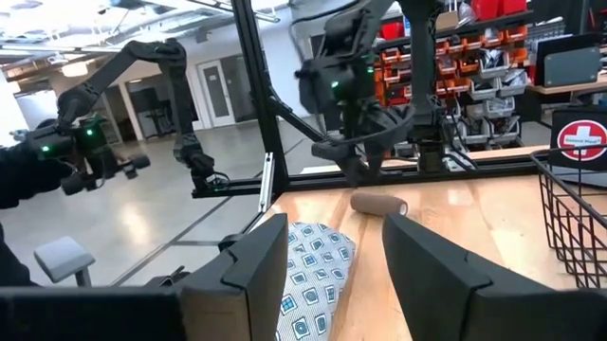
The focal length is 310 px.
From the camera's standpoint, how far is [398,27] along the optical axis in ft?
6.669

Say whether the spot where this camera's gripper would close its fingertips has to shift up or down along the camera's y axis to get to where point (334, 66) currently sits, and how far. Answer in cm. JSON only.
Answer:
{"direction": "up", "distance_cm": 16.4}

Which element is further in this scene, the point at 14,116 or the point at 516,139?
the point at 14,116

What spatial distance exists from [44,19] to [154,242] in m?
4.109

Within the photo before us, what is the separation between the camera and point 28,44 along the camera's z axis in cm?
436.6

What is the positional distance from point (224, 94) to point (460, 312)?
5.369m

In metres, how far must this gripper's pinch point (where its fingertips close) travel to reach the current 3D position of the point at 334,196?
0.585

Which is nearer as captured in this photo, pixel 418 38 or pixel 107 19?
pixel 418 38

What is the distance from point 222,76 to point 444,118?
4917mm

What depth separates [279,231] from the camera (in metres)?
0.087

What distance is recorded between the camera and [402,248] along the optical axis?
0.289 feet

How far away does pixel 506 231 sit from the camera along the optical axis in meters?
0.439

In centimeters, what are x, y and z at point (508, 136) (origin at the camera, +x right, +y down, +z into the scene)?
(132.0, -23.8, 197.0)

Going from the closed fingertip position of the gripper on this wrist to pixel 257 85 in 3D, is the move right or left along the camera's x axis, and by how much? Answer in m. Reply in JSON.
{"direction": "left", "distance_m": 0.119}

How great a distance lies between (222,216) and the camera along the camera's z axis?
9.046 feet

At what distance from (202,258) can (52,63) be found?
4586 mm

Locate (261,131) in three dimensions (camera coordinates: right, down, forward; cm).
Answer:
(-10.5, -10.3, 74.2)

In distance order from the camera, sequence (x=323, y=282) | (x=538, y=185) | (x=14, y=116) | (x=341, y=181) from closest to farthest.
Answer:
(x=323, y=282) → (x=538, y=185) → (x=341, y=181) → (x=14, y=116)

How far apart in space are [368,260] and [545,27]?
13.324 feet

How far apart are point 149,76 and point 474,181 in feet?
17.018

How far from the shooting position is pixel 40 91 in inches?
180.95

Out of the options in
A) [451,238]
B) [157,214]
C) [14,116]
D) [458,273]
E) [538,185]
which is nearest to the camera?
[458,273]

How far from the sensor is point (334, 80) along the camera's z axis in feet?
1.386

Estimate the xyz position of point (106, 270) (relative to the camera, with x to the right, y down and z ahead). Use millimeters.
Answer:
(-1430, 699, 2191)

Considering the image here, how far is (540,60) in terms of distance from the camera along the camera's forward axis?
69.53 inches

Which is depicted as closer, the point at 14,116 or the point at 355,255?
the point at 355,255

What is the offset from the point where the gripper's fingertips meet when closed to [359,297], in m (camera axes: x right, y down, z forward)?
(0.057, 0.134, 0.266)
